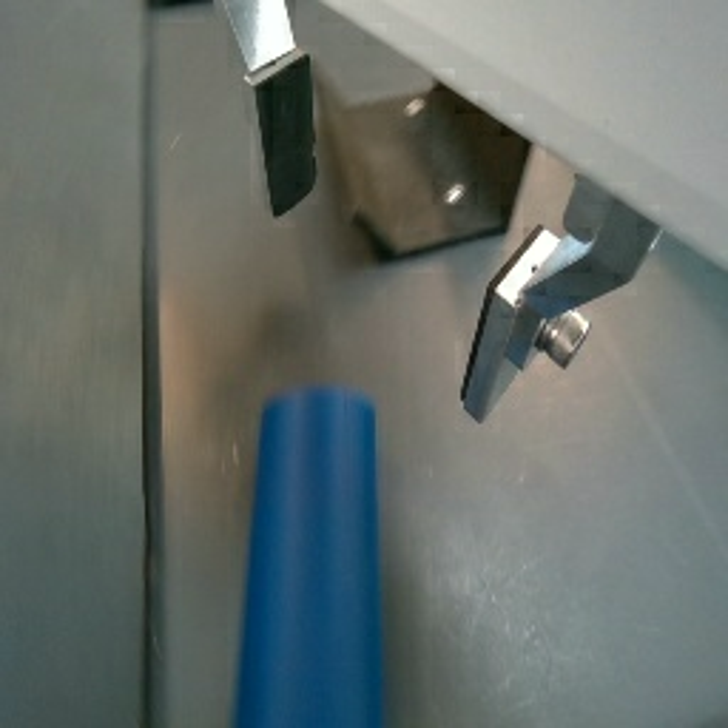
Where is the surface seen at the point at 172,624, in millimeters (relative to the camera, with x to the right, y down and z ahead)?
(-77, 82, 184)

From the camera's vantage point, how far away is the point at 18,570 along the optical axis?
0.505 feet

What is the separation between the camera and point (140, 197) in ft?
0.931

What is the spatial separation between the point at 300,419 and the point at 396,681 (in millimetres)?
87

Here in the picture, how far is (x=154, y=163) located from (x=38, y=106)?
0.240 feet

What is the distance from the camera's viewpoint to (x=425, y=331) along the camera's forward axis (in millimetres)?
251

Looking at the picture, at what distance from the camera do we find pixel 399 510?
8.09 inches

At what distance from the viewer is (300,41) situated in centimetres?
38.6

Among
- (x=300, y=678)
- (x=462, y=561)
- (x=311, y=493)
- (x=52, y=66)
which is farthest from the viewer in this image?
(x=52, y=66)

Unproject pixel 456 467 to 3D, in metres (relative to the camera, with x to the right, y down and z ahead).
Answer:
(0.049, 0.038, 0.215)

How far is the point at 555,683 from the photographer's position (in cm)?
17.4

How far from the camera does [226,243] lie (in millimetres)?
280

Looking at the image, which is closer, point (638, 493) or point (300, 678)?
point (300, 678)

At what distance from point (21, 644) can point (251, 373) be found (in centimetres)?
12.6

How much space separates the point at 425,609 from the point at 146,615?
116 mm

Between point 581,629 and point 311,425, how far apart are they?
0.129 meters

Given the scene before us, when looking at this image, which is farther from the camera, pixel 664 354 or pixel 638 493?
pixel 664 354

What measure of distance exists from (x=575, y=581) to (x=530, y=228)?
6.58 inches

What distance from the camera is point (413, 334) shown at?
0.250 m

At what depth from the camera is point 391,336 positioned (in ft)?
0.816

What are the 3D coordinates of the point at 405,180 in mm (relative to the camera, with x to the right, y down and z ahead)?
(33, -91, 295)

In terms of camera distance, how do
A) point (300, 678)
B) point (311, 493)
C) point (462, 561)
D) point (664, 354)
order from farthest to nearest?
1. point (664, 354)
2. point (462, 561)
3. point (311, 493)
4. point (300, 678)

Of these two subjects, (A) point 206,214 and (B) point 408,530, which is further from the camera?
(A) point 206,214
